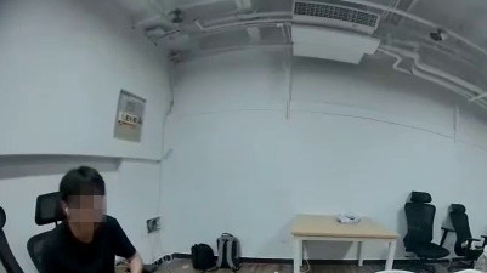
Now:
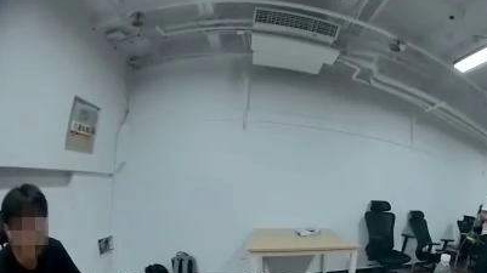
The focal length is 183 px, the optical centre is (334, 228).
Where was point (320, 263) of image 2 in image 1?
[357, 251]
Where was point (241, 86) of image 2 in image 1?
[282, 77]
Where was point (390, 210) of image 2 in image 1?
[431, 202]
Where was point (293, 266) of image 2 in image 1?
[331, 252]
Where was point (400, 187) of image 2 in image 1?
[441, 179]
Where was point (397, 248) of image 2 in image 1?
[436, 241]
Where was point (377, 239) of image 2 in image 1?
[415, 230]
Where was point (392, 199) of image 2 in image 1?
[433, 191]
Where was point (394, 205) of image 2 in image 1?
[434, 197]
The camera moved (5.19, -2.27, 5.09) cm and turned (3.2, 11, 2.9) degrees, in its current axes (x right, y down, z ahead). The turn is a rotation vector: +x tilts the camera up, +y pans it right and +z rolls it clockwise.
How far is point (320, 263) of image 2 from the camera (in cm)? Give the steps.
Match in image 1: (357, 251)
Lens distortion: small
Corrected for the turn = (357, 251) rotated by (-3.2, -11, -2.9) degrees = (323, 261)
Shift in x = 323 - 320 = 3 px, too small to triangulate
Depth by eye ~ 268.9 cm
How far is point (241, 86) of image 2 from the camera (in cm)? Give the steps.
Match in image 1: (282, 77)
Lens distortion: too large to triangulate
Depth by eye ~ 189.8 cm
